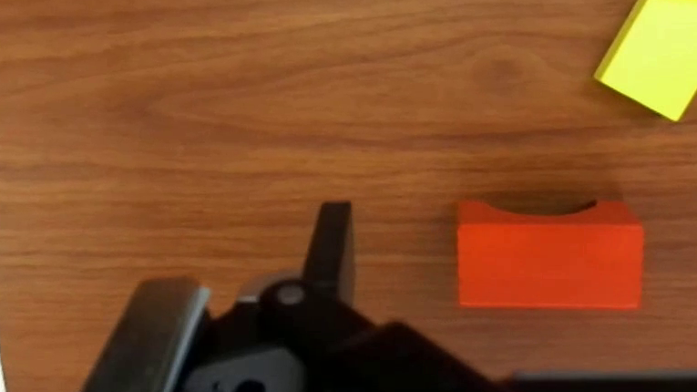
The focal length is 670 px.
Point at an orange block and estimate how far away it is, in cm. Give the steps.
Pixel: (548, 263)
Edge pixels: (456, 254), (644, 255)
Apparent size = sqrt((644 - 456)**2 + (255 - 254)**2) = 188 px
Real size ~ 6.1 cm
Depth = focal length * real size / apparent size = 670 * 6.1 / 188 = 21.7 cm
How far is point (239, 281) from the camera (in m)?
0.270
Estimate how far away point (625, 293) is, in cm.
21.9
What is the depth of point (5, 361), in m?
0.287
